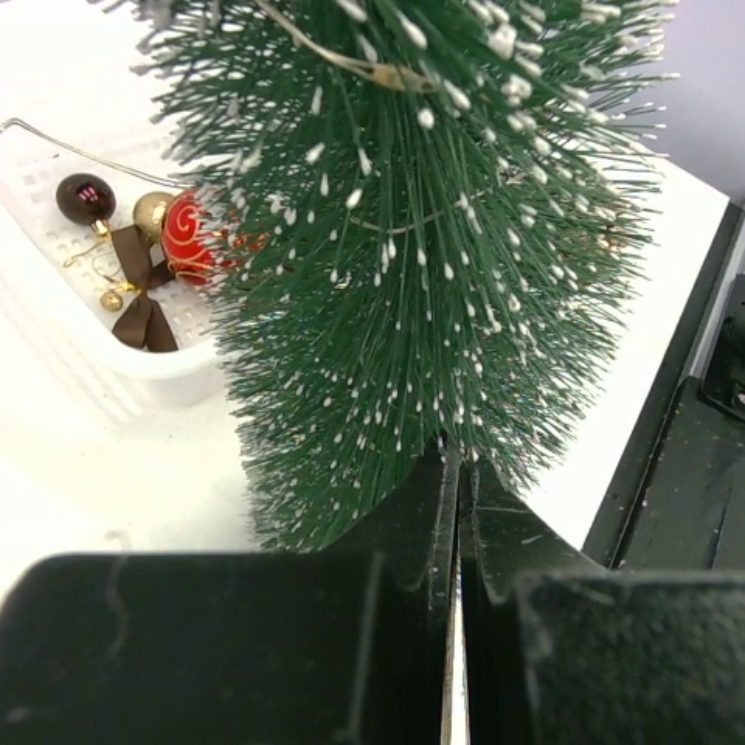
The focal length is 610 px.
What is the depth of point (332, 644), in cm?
3.1
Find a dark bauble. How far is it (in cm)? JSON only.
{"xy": [84, 197], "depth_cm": 42.4}
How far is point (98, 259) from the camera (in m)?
0.426
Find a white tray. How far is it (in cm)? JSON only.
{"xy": [75, 89], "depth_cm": 52.7}
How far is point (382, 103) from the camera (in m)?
0.105
